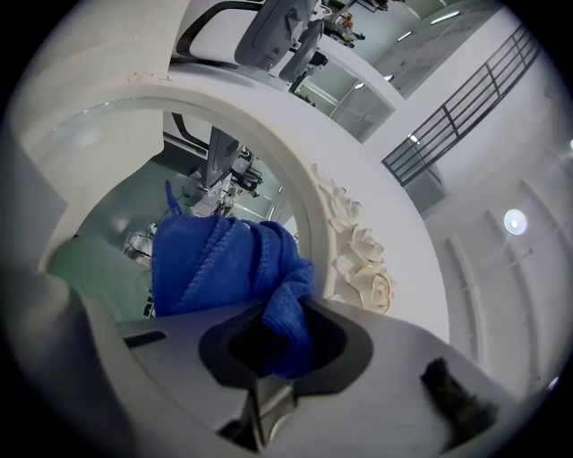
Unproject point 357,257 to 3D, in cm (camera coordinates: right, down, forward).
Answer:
(7.1, 2.8, 13.0)

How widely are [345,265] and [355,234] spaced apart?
0.043 meters

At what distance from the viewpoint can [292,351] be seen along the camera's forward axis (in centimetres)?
6.9

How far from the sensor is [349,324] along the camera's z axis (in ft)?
0.200

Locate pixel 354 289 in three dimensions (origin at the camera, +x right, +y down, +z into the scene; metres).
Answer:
(0.059, 0.053, 0.109)

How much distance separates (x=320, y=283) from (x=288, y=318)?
0.166 feet

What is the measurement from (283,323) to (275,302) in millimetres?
15

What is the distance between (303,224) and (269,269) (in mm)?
94

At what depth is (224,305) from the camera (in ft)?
0.283

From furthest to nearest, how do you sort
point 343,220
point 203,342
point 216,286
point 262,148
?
point 262,148
point 343,220
point 216,286
point 203,342

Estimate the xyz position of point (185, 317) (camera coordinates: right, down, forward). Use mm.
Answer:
(-60, 51, 60)

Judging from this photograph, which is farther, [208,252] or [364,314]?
[208,252]

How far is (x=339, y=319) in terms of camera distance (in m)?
0.066

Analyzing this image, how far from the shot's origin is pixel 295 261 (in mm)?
112

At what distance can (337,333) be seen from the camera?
0.061 m

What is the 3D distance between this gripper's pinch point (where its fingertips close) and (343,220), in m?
0.111

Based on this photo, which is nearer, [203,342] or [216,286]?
[203,342]

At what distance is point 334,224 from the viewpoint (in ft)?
0.509

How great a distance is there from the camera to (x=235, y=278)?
9.5cm

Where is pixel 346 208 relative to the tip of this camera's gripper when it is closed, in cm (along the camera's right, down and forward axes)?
(8.3, -8.1, 6.5)

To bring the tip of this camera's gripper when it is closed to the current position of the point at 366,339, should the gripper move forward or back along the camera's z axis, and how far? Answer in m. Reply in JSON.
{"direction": "back", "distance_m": 0.059}

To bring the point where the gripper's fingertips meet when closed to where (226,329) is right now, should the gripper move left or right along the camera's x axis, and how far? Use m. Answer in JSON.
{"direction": "left", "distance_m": 0.025}

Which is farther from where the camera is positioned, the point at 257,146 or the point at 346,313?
the point at 257,146

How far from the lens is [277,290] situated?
9.4cm

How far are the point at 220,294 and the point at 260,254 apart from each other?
0.043 m

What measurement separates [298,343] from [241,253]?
0.074 meters

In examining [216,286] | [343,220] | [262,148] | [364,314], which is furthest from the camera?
[262,148]
